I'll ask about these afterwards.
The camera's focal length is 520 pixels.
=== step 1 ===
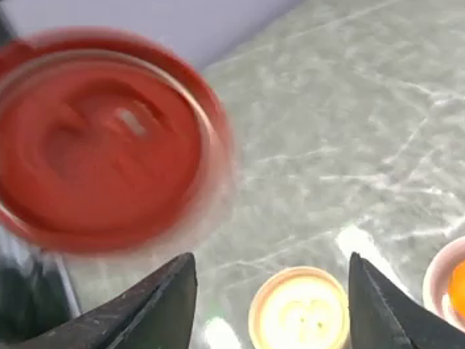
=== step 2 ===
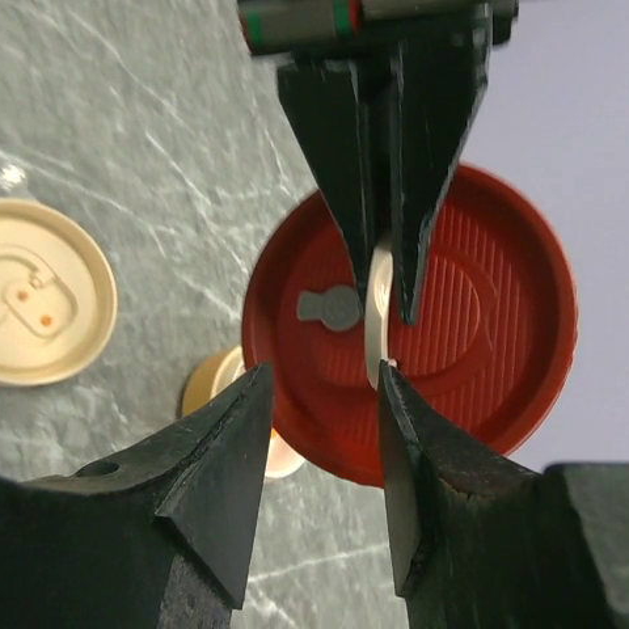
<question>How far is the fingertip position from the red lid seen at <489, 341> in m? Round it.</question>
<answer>0.06 m</answer>
